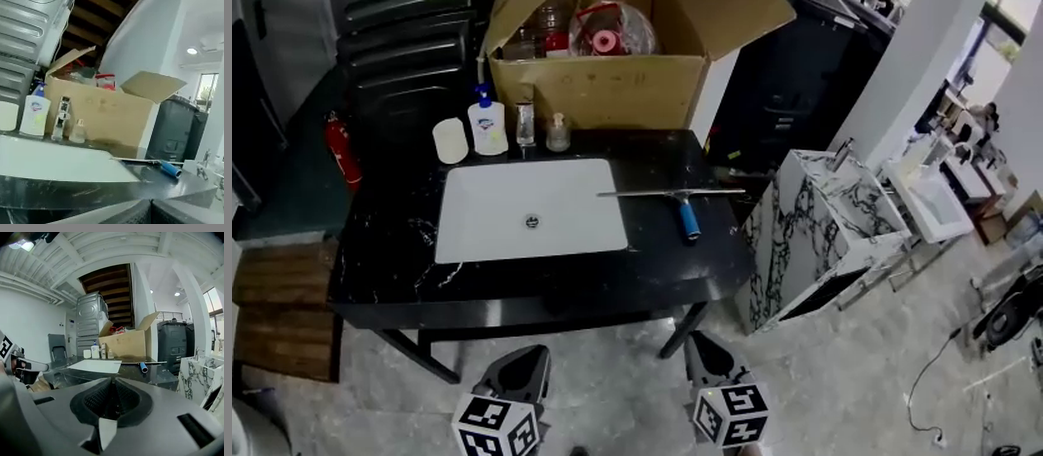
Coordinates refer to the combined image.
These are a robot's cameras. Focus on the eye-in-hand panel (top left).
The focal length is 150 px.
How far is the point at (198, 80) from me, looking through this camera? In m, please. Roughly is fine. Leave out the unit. 4.1
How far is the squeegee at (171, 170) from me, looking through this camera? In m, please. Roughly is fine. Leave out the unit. 0.5
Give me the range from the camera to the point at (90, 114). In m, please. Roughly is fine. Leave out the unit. 0.7
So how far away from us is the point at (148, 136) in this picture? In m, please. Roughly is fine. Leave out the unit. 1.2
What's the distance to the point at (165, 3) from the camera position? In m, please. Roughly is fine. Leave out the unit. 1.4
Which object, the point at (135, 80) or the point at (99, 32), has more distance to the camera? point at (99, 32)
